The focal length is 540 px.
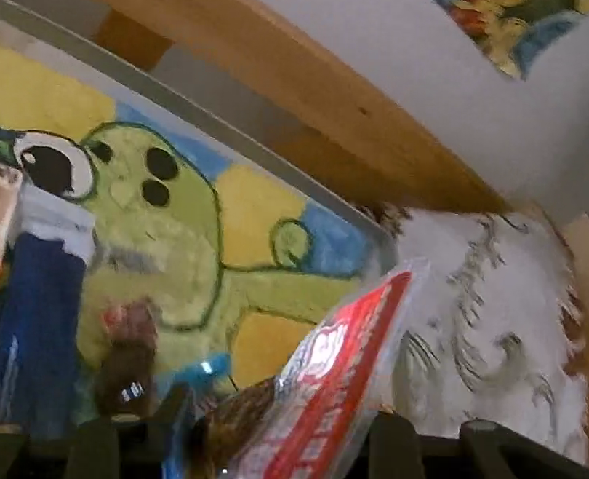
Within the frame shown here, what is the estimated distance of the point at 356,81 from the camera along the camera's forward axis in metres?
0.40

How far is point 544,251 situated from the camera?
0.44 metres

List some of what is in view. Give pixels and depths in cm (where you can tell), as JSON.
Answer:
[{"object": "dark blue packet", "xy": [33, 333], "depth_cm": 20.3}, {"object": "clear snack bag", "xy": [313, 413]}]

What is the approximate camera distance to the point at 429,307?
1.313ft

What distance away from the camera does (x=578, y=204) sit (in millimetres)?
672

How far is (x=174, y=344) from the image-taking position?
0.28m

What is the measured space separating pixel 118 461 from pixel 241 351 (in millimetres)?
228

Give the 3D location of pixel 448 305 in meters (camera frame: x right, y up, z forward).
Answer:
(0.120, -0.050, 0.405)

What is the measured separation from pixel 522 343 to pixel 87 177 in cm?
33.7

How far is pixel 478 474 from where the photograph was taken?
0.08 meters

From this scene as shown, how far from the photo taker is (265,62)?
0.37 meters

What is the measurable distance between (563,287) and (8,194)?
1.397 ft

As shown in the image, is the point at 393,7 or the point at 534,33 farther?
the point at 534,33

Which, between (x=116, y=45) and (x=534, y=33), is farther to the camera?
(x=534, y=33)

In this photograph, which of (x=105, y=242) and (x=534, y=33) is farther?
(x=534, y=33)

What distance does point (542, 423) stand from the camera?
0.36 meters

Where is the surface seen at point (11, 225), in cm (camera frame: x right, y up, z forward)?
(-13.3, 0.8, 23.0)

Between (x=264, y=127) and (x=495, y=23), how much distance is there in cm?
25.1
